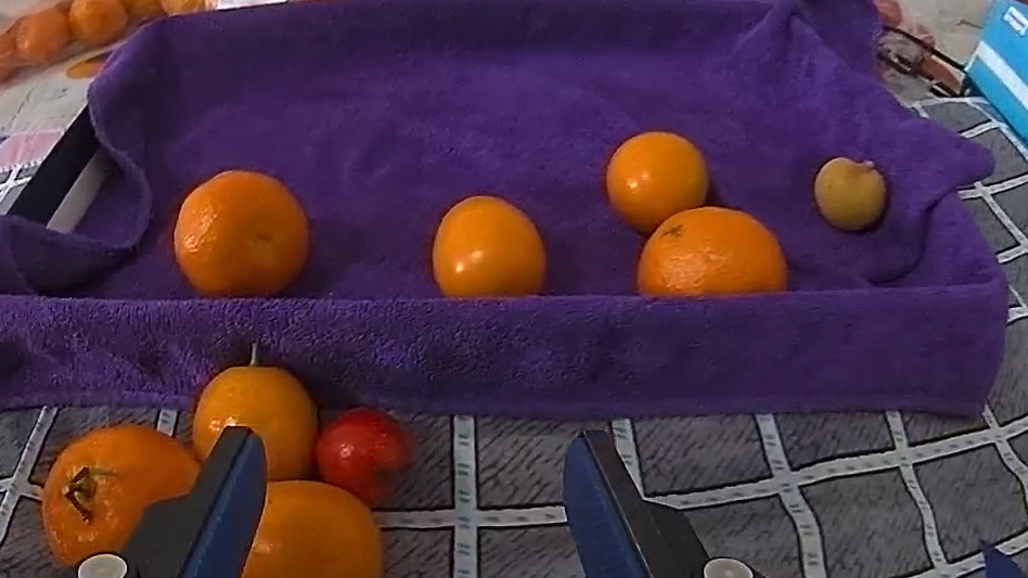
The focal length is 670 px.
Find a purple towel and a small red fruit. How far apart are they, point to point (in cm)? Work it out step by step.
Purple towel: pixel (387, 110), depth ≈ 28.2 cm
Small red fruit: pixel (362, 452), depth ≈ 14.9 cm
Offset across the image ≈ 11.1 cm
Depth offset = 28.2 - 14.9 = 13.3 cm
Distance = √(offset across the image² + depth offset²) = √(11.1² + 13.3²) = 17.3 cm
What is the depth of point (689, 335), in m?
0.151
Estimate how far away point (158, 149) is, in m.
0.272
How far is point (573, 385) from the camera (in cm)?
16.2
